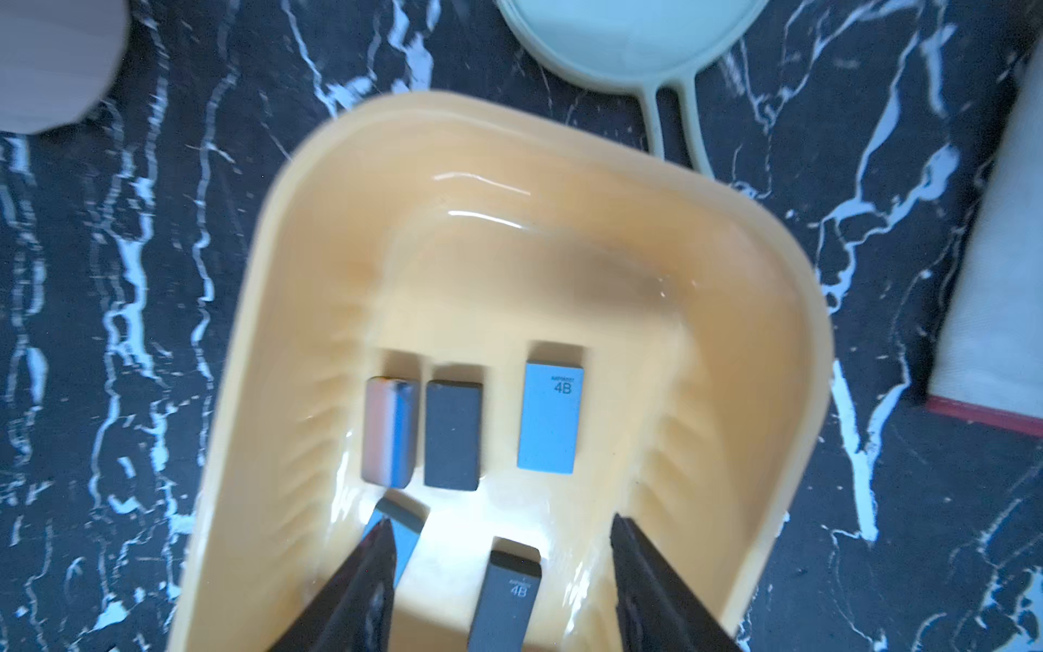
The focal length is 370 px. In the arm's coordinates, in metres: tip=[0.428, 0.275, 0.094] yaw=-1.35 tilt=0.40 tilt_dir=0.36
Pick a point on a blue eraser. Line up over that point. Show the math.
Blue eraser: pixel (552, 383)
Going straight down, the gripper lands at: (517, 443)
Error right in the picture ≈ 0.014 m
Error up in the picture ≈ 0.025 m
Picture right, in the arm's axes = (cos(yaw), sin(yaw)) = (cos(-1.35), sin(-1.35)) = (0.219, -0.976)
Picture up, in the arm's axes = (-sin(yaw), cos(yaw)) = (0.976, 0.219)
Move = error right × picture right + error up × picture up = 0.014 × (0.219, -0.976) + 0.025 × (0.976, 0.219) = (0.027, -0.008) m
New position = tip + move = (0.428, 0.275) + (0.027, -0.008) = (0.455, 0.267) m
Length of the move = √(0.027² + (-0.008)²) = 0.028 m
Lined up before the move (within 0.02 m)? 0.028 ≥ 0.02, so no
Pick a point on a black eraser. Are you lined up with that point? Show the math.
Black eraser: pixel (454, 399)
Going straight down, the gripper lands at: (517, 443)
Error right in the picture ≈ -0.028 m
Error up in the picture ≈ 0.018 m
Picture right, in the arm's axes = (cos(yaw), sin(yaw)) = (cos(-1.35), sin(-1.35)) = (0.219, -0.976)
Picture up, in the arm's axes = (-sin(yaw), cos(yaw)) = (0.976, 0.219)
Move = error right × picture right + error up × picture up = -0.028 × (0.219, -0.976) + 0.018 × (0.976, 0.219) = (0.011, 0.031) m
New position = tip + move = (0.428, 0.275) + (0.011, 0.031) = (0.439, 0.306) m
Length of the move = √(0.011² + 0.031²) = 0.033 m
Lined up (within 0.02 m)? 0.033 ≥ 0.02, so no
